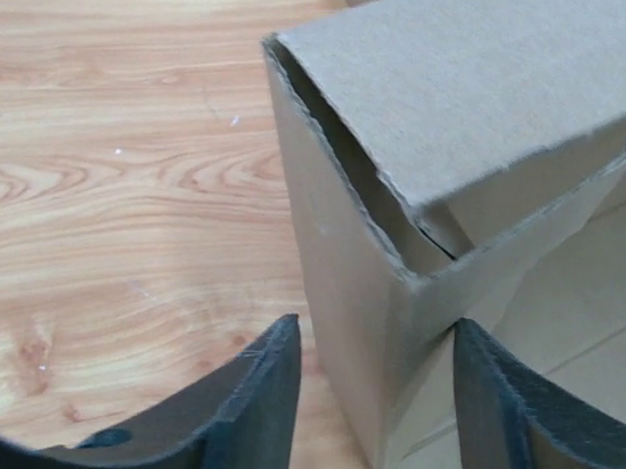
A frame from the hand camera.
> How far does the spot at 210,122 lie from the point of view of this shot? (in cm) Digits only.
33.5
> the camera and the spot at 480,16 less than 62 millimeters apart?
no
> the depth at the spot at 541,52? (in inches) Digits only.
4.1
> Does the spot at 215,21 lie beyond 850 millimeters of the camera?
no
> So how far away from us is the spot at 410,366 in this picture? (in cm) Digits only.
14.0
